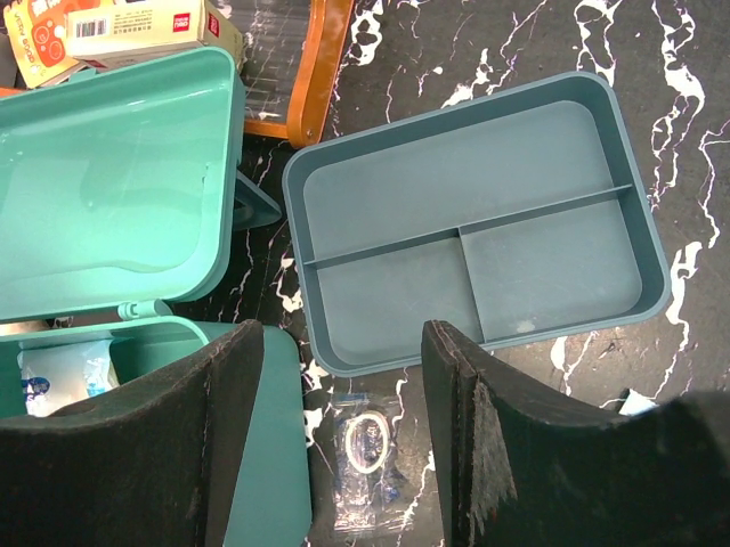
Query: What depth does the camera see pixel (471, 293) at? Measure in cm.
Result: 29.7 cm.
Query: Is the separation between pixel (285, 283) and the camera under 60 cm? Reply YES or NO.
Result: YES.
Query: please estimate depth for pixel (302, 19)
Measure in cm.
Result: 34.8 cm.
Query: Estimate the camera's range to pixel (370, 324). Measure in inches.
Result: 12.1 in.
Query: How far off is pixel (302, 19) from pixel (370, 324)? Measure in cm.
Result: 24.3 cm.
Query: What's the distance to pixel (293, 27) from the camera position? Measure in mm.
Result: 349 mm.
